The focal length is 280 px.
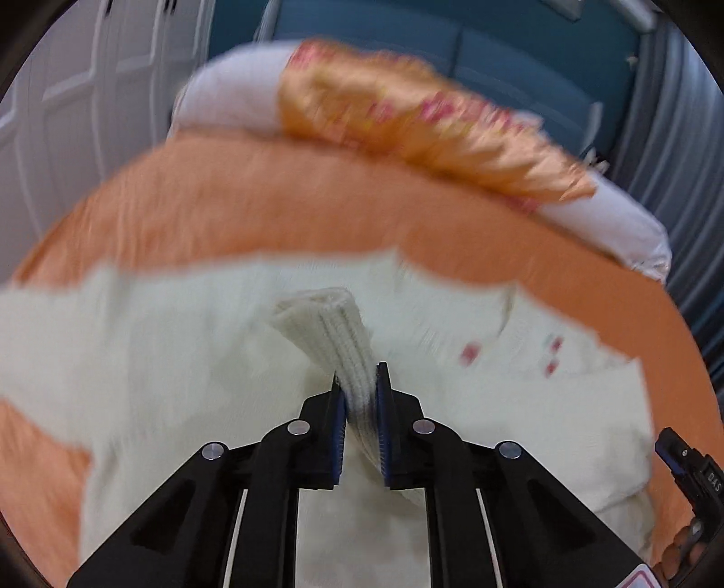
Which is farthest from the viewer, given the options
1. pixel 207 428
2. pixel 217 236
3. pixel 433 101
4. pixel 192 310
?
pixel 433 101

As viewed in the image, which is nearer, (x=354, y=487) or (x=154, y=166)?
(x=354, y=487)

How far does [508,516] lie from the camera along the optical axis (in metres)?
0.05

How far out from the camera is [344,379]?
0.366 feet

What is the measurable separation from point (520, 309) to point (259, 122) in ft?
2.08

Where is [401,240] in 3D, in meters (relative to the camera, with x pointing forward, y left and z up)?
(0.332, -0.044, 0.078)

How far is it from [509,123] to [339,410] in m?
0.66

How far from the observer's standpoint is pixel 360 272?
0.856 ft

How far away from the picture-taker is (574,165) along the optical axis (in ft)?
1.53

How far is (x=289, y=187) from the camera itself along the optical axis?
1.218 ft

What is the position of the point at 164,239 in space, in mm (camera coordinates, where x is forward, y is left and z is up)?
(248, 224, 74)

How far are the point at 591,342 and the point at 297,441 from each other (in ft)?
1.16

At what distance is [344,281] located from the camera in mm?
250

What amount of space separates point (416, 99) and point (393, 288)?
1.475 ft

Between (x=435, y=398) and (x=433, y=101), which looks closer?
(x=435, y=398)

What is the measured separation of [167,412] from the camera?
13.8cm

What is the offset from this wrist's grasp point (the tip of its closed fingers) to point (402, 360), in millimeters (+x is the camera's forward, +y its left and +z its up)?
(77, -28, -7)

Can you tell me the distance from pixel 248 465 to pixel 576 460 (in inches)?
9.97

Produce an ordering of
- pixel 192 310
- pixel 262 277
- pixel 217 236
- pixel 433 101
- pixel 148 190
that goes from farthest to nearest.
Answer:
pixel 433 101, pixel 148 190, pixel 217 236, pixel 262 277, pixel 192 310

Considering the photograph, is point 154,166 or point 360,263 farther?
point 154,166

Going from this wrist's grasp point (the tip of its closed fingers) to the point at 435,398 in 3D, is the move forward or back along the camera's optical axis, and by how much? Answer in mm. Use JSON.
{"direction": "forward", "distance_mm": 60}

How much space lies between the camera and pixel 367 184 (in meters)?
0.43

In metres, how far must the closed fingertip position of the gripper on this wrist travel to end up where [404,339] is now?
0.10

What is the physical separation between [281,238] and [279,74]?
1.472 feet

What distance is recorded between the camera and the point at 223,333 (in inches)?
7.31

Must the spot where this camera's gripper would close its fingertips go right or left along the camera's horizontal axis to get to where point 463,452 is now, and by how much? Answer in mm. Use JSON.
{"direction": "right", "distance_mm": 27}

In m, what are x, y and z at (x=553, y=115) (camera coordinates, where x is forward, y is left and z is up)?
(1.014, -1.041, 1.051)
